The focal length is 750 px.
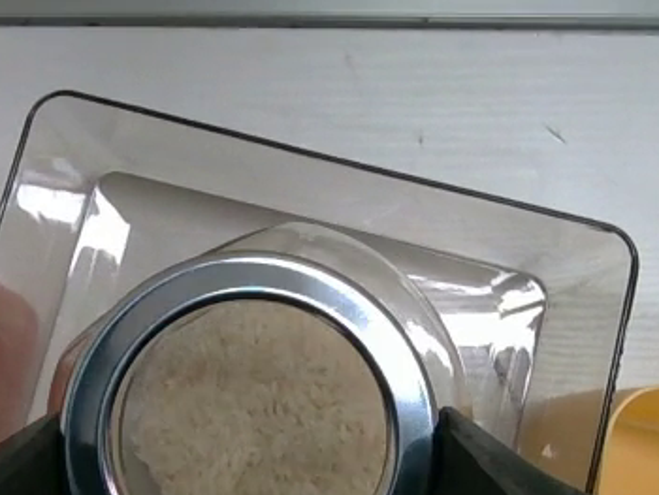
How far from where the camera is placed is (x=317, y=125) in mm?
258

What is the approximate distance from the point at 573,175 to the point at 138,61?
153 millimetres

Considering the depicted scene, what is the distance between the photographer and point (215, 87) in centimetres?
25.9

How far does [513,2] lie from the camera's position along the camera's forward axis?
0.28 metres

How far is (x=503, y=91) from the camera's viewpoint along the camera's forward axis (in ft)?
0.87

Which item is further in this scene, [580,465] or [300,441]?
[580,465]

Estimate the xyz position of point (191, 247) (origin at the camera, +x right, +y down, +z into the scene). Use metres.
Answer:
(-0.046, 0.000, 0.245)

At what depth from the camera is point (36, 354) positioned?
0.23 m

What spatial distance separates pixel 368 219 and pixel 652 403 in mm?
103

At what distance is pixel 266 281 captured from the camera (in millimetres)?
132

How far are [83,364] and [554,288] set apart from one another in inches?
6.72

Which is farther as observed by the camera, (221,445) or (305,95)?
(305,95)

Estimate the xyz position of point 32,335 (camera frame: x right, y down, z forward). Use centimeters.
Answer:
(-9.3, 2.7, 22.5)

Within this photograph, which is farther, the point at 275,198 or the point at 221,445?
the point at 275,198

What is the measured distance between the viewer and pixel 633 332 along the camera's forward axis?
249 millimetres

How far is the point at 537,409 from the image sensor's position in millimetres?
237

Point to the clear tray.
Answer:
(526, 292)
